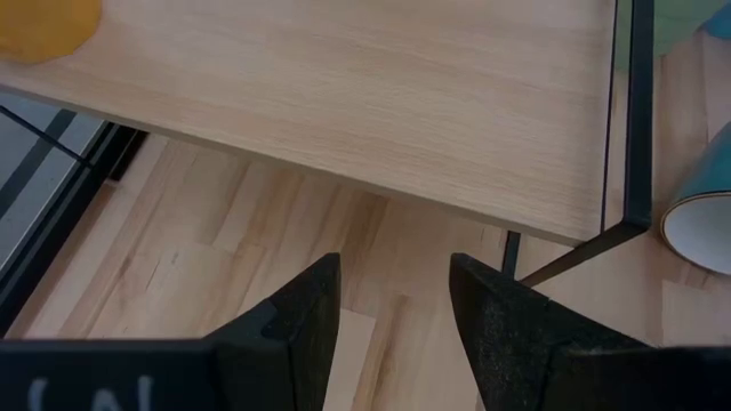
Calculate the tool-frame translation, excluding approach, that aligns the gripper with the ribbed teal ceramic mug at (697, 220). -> It's 0.266 meters to the right and 0.059 meters down in the gripper's frame.
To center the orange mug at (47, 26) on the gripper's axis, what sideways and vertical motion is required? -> The in-plane displacement from the gripper axis to the orange mug at (47, 26) amounts to 0.202 meters to the left and 0.083 meters up.
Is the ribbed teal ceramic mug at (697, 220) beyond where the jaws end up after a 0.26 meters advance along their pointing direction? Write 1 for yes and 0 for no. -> 0
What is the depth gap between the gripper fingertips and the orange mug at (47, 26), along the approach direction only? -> Estimated 0.145 meters.
